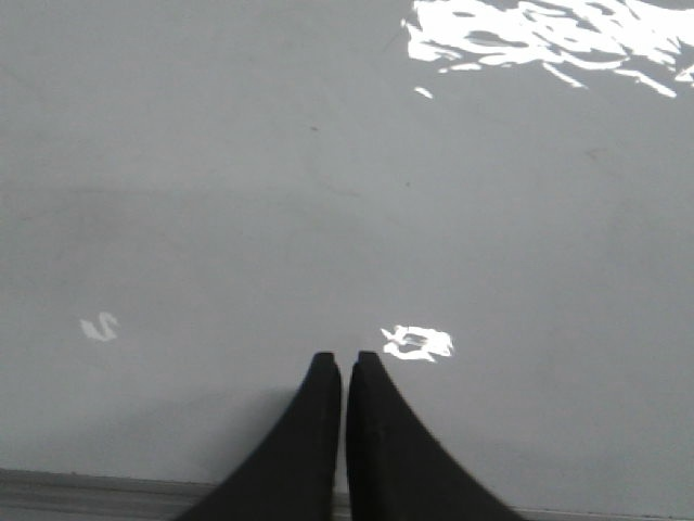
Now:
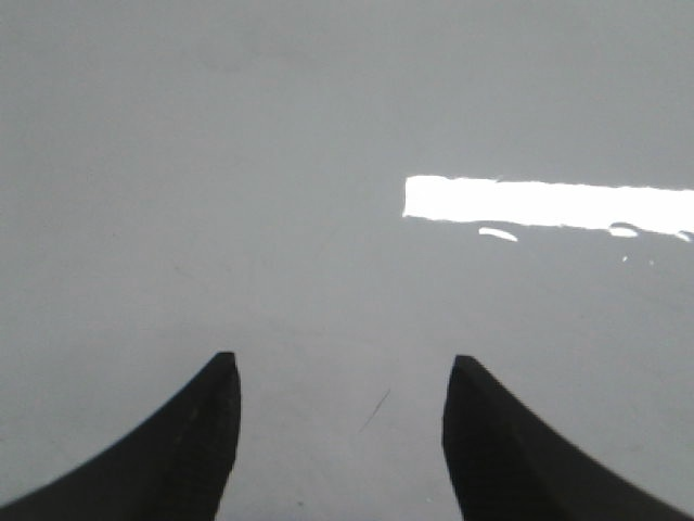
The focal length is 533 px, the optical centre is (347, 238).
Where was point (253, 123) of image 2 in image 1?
out of view
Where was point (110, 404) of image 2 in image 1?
[70, 27]
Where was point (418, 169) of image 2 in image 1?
out of view
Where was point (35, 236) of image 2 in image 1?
out of view
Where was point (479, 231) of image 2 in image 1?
out of view
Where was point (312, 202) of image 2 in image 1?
out of view
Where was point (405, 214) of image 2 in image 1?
out of view
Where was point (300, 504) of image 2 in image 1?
[315, 134]
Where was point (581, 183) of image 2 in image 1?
out of view
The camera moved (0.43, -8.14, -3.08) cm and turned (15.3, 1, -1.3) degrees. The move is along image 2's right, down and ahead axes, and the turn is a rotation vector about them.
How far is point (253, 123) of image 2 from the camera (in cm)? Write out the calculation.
In image 1: out of view, so can't triangulate
Depth by eye ≈ 24.2 cm
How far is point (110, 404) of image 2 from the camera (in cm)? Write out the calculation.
In image 1: (70, 27)
Lens distortion: small
Corrected for the turn = (70, 27) rotated by (-15.3, -1, 1.3) degrees = (80, 172)
Shift in y = 172 - 404 = -232 px
Pixels from centre = 172 - 238 = -66 px
Depth = (focal length × move down - pixels from centre × move ahead) / shift = (533 × (-8.14) - (-66) × (-3.08)) / (-232) = (-4338.62 - 203.28) / (-232) = -4541.9 / (-232) = 19.6 cm
